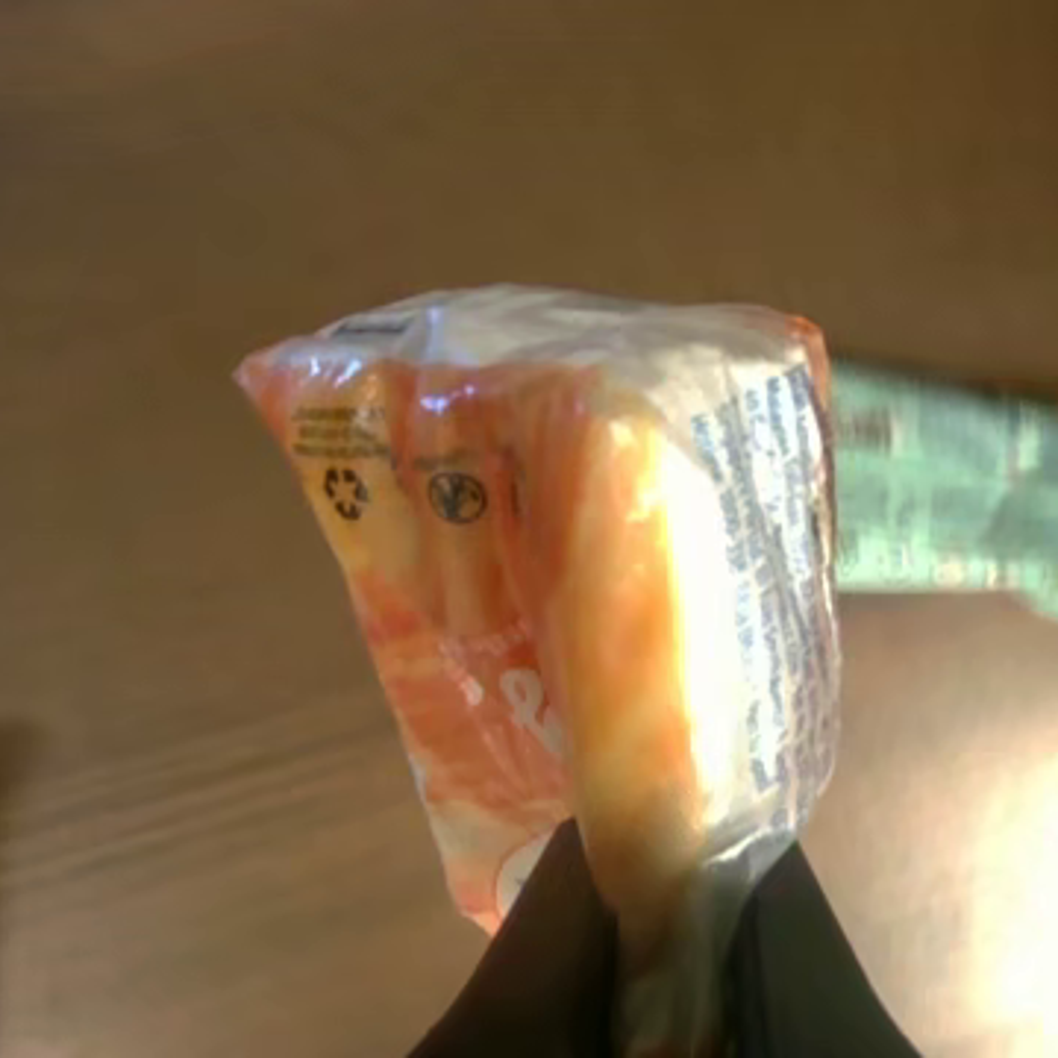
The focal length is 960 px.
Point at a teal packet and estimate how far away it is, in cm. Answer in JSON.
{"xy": [977, 515], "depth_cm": 37.8}
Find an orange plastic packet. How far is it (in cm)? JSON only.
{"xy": [580, 615], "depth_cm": 7.4}
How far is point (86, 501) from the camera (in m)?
0.350
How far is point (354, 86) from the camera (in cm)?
34.9
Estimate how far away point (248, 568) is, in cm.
35.7
